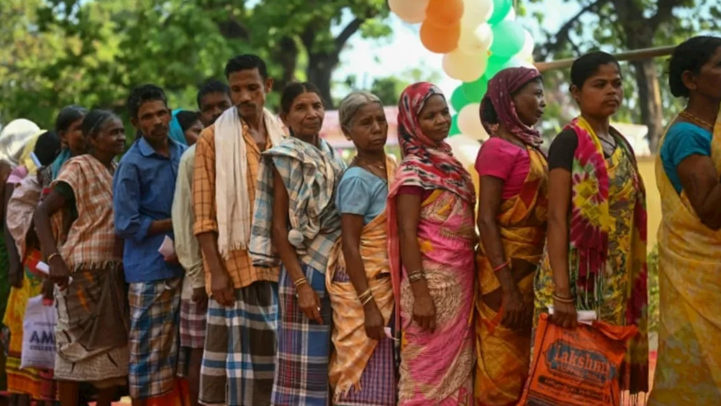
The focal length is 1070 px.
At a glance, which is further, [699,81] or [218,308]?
[218,308]

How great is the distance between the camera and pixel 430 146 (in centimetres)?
494

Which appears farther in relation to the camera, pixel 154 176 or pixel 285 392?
pixel 154 176

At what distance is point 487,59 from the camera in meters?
8.33

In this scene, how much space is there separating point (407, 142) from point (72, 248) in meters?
2.42

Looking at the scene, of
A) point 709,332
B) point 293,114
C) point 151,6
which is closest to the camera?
point 709,332

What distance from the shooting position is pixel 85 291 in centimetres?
630

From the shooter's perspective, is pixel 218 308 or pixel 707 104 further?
pixel 218 308

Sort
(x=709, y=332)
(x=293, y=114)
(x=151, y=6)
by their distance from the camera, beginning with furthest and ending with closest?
(x=151, y=6)
(x=293, y=114)
(x=709, y=332)

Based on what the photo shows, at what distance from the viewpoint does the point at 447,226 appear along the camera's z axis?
4.87 m

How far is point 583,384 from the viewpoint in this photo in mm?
4465

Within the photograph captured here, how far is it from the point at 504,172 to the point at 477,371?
3.07ft

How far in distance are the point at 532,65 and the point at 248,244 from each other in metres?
3.38

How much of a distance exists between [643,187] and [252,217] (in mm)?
1960

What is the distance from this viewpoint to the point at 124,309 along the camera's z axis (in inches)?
249

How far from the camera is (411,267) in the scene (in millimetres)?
4806

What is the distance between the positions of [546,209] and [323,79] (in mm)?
21553

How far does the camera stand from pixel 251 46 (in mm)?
22262

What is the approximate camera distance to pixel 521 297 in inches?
189

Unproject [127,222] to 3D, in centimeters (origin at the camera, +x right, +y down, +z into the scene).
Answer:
(-130, 11, 595)

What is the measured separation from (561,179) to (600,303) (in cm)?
56

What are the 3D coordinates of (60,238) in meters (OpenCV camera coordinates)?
(-1.84, 0.22, 6.55)

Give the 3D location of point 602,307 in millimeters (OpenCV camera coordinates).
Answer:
(1031, 447, 4577)
